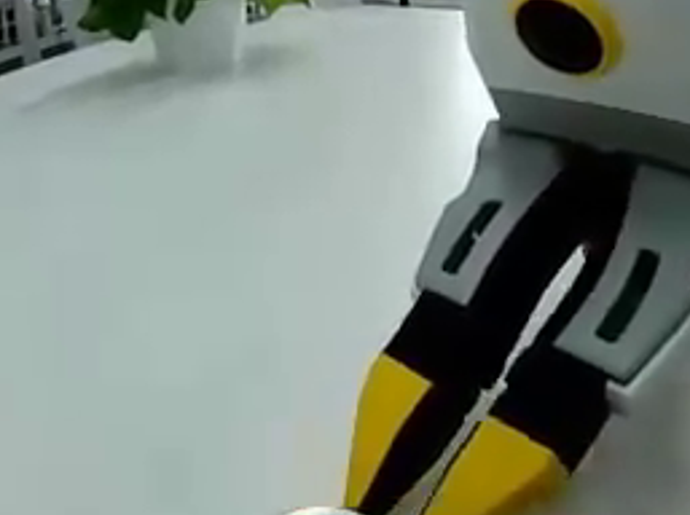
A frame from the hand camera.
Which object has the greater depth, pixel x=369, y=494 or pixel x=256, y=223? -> pixel x=256, y=223
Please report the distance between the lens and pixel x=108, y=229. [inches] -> 12.7
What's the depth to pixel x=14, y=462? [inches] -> 6.5
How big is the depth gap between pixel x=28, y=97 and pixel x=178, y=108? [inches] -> 6.4
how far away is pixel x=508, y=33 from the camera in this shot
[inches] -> 5.0
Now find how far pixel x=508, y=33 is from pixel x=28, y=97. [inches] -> 32.2
